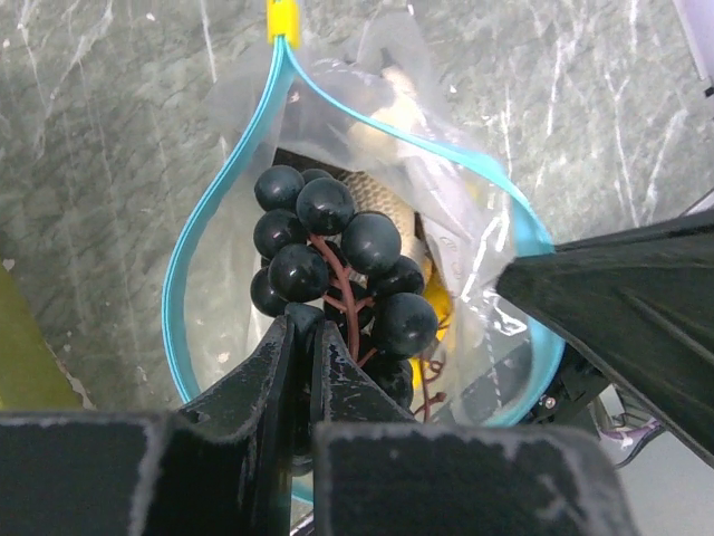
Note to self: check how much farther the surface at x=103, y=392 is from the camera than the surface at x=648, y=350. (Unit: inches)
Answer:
6.3 in
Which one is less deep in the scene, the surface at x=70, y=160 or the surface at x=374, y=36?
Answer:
the surface at x=70, y=160
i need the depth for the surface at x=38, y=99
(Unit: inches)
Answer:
11.0 in
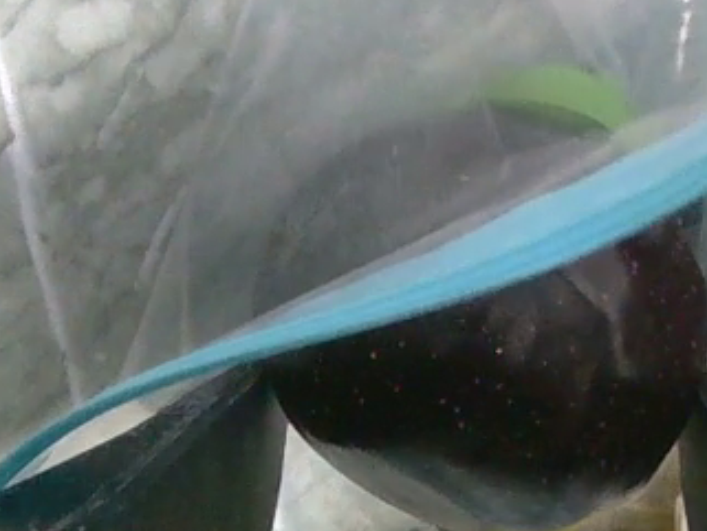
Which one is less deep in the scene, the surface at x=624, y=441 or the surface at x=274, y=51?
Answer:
the surface at x=624, y=441
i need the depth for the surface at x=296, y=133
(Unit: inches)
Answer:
6.0 in
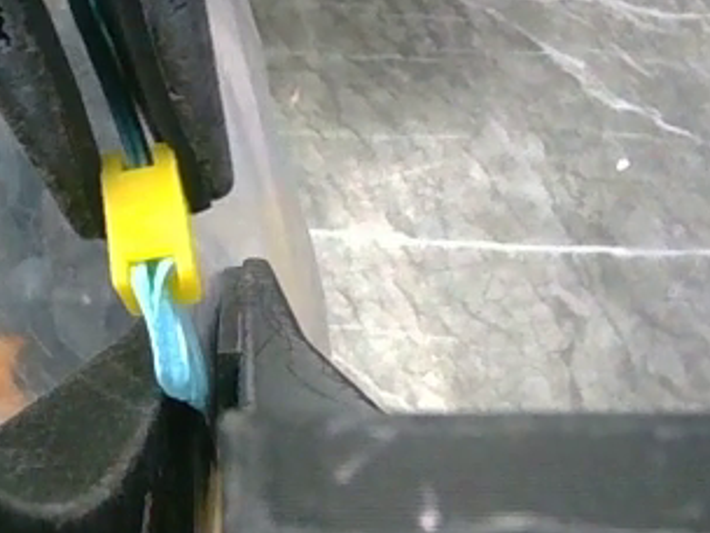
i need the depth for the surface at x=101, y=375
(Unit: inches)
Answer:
3.9 in
